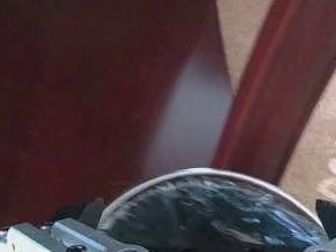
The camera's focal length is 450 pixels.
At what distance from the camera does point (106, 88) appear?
~62.0 cm
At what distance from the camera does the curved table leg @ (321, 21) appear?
~33.7 cm
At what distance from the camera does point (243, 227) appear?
~39.2 cm
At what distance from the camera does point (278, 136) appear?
~42.1 cm
